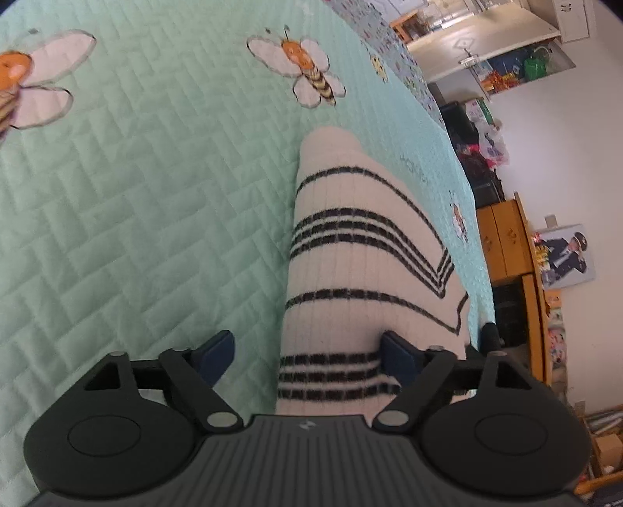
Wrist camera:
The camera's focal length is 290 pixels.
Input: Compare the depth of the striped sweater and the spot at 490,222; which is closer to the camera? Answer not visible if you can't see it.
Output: The striped sweater.
